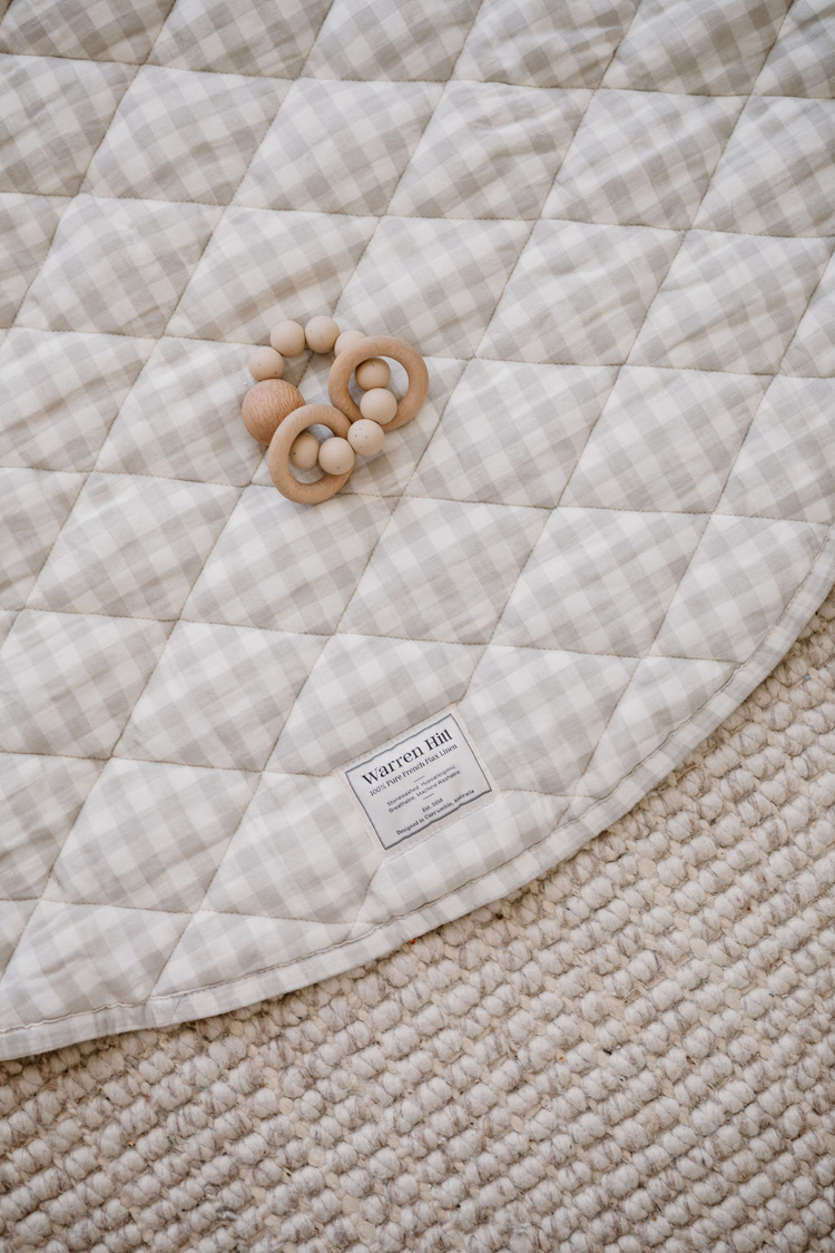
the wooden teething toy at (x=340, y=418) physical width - 3.3 in
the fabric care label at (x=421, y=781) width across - 2.4 in
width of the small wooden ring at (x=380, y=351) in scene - 1.8 in
